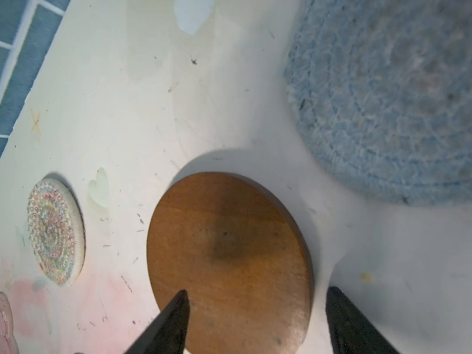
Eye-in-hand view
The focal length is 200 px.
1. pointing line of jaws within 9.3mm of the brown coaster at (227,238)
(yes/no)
No
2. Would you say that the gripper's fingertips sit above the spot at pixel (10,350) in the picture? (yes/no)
Yes
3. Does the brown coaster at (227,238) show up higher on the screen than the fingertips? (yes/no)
Yes
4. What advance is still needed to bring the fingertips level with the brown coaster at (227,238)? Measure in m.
0.021m
